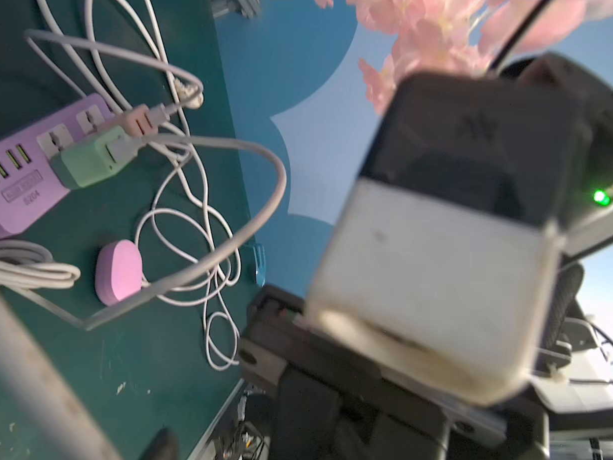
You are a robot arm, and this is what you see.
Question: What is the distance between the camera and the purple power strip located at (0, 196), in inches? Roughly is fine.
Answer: Roughly 7 inches from the viewpoint.

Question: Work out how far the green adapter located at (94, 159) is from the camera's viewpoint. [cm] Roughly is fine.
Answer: Estimated at 22 centimetres.

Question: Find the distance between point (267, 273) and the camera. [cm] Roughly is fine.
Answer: 81 centimetres, roughly.

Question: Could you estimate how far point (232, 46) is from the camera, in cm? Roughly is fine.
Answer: Point (232, 46) sits about 75 centimetres away.

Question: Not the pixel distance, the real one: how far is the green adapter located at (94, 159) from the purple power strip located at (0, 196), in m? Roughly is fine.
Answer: They're about 0.06 metres apart.

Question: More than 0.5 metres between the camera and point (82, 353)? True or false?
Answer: false

